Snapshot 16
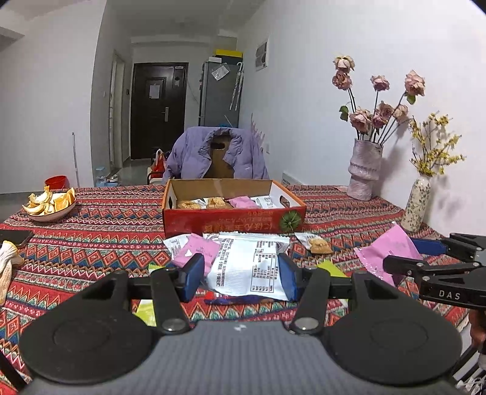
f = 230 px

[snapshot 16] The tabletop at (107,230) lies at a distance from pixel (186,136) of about 1.03 m.
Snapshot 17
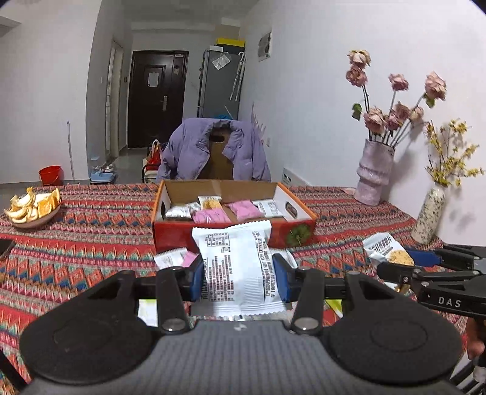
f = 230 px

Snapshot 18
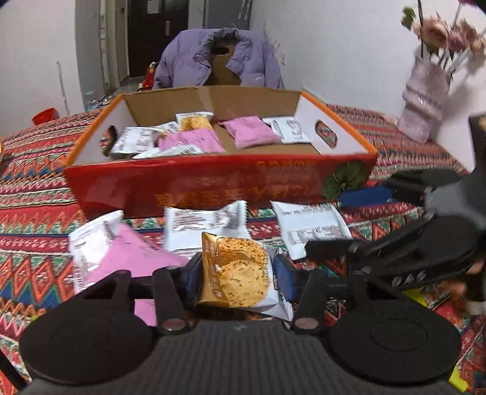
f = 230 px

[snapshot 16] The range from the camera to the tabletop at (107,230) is 0.46 m.
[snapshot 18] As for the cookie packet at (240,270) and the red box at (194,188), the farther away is the red box.
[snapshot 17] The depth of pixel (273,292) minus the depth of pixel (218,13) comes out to -2.63 m.
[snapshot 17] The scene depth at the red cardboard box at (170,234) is 0.39 m.
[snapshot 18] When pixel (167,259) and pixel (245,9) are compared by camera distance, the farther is pixel (245,9).
